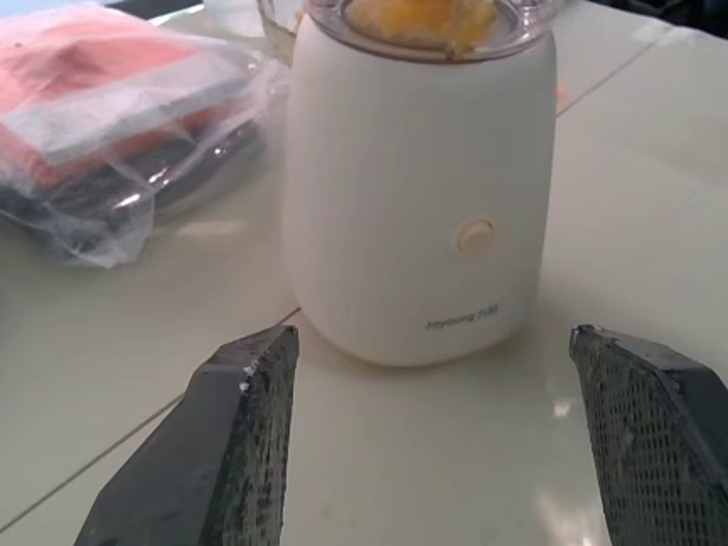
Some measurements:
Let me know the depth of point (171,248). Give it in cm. 40.9 cm
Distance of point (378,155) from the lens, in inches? 10.3 in
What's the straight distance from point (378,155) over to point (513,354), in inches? 5.3 in
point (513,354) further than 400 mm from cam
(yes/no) no
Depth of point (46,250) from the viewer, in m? 0.406 m
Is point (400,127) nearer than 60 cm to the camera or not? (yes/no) yes
